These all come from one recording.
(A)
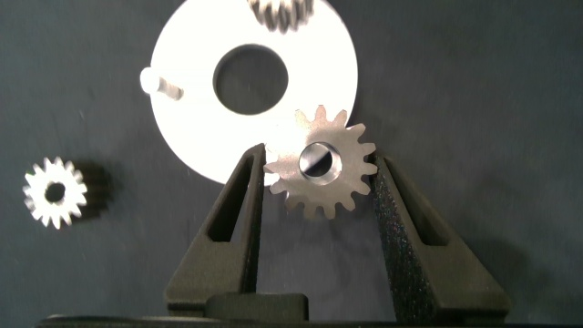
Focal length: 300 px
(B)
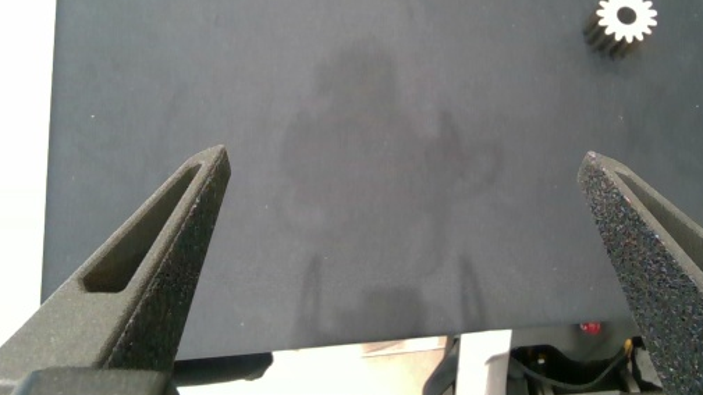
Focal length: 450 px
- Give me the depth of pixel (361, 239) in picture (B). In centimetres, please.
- 33.1 cm.
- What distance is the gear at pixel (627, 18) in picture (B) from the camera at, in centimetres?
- 32.3 cm.
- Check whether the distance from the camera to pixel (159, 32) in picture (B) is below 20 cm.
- No.
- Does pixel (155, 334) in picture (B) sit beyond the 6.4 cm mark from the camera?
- Yes.
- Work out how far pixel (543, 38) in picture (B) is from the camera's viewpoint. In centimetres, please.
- 34.2 cm.
